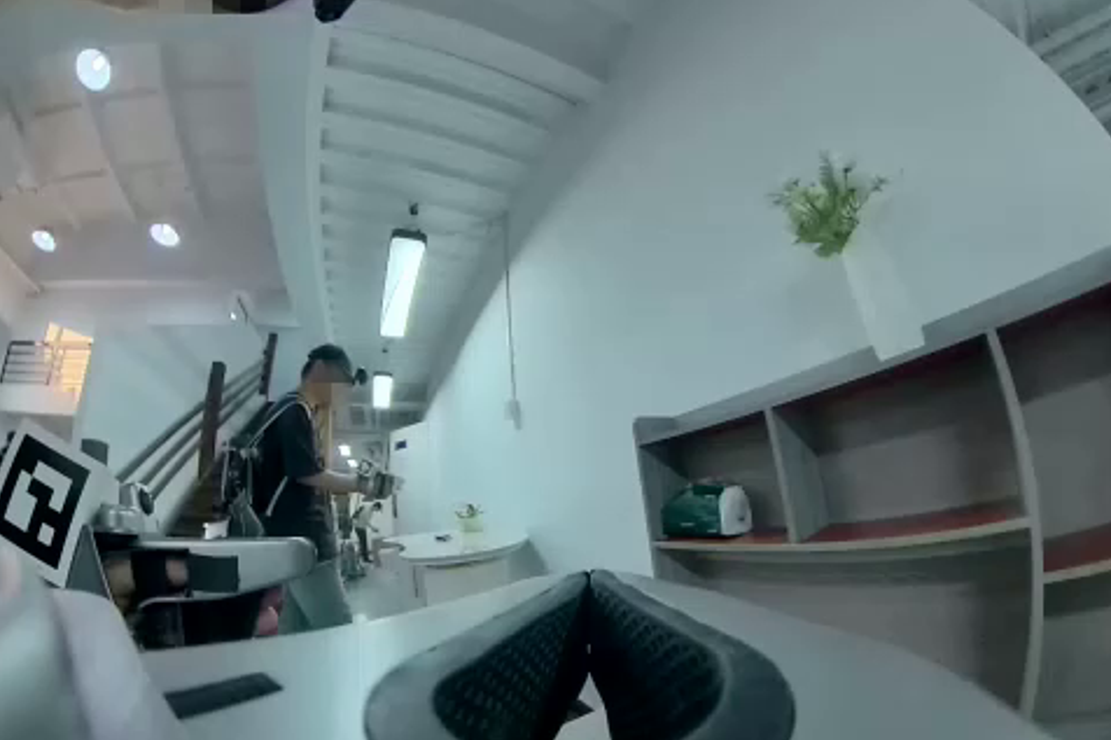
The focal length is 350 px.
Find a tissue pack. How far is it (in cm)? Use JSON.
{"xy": [706, 507], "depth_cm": 61.3}
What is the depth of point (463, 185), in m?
1.720
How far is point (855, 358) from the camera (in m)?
0.498
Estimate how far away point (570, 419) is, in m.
1.244
